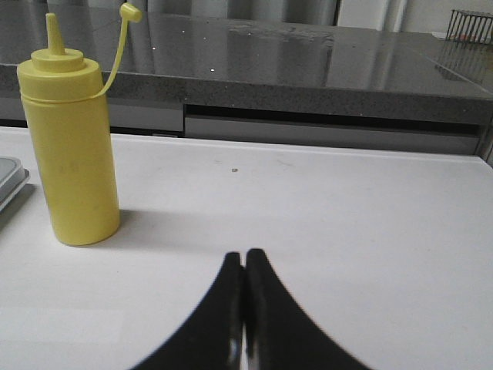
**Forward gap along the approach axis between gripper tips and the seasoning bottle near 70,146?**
The approach depth from the fingertips to the seasoning bottle near 70,146 is about 20.1cm.

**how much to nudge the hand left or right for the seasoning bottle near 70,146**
The off-center distance of the seasoning bottle near 70,146 from the gripper centerline is 14.6cm left.

